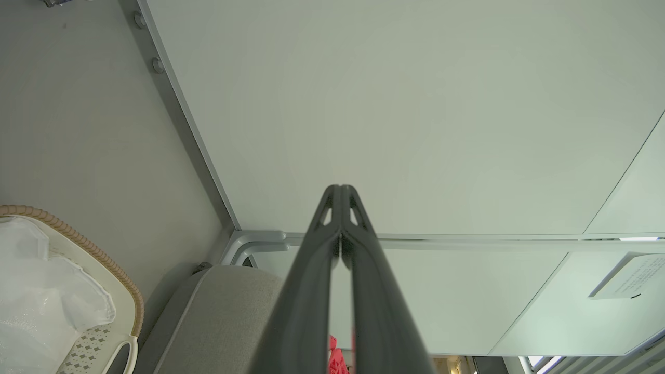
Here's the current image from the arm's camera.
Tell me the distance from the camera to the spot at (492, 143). 62.0cm
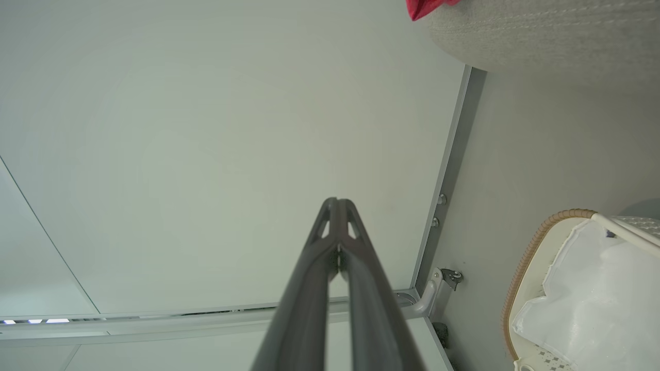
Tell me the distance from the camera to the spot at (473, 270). 76.0cm
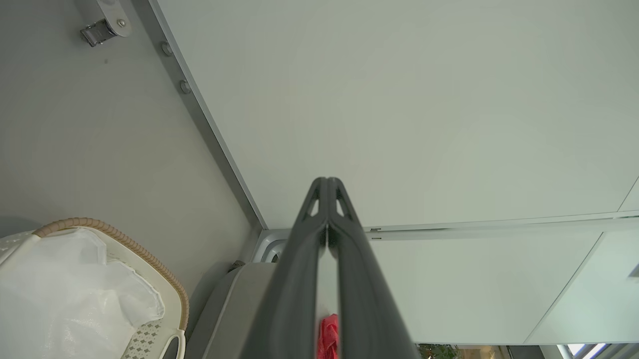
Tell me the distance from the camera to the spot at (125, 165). 51.8cm
